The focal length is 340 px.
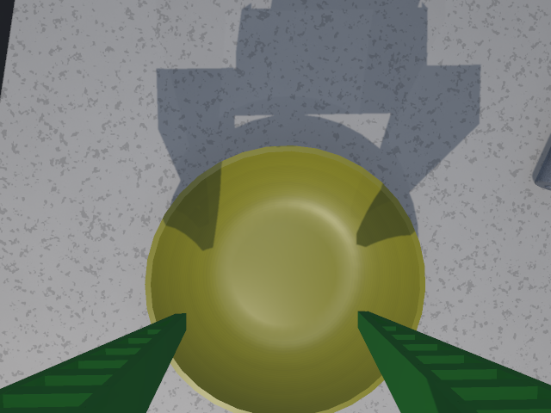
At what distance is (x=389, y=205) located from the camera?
0.595ft

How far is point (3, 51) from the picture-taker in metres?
0.59

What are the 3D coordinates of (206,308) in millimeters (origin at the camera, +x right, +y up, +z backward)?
(-41, -60, -200)

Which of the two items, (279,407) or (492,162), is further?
(492,162)

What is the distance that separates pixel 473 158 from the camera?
0.685 ft

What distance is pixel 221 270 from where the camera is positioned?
0.20m

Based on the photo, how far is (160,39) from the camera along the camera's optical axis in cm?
19.9

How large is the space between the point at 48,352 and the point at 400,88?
26.7 cm

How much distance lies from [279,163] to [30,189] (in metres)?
0.15

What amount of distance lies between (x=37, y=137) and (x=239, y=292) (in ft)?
0.49

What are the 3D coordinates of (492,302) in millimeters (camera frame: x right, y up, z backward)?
(137, -61, -214)

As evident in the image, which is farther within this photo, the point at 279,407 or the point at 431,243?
the point at 431,243

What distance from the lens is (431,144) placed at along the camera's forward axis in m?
0.21

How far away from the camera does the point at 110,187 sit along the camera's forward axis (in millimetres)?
203

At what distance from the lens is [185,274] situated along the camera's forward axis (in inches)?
7.63

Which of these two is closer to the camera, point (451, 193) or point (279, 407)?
point (279, 407)

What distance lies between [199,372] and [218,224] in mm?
81
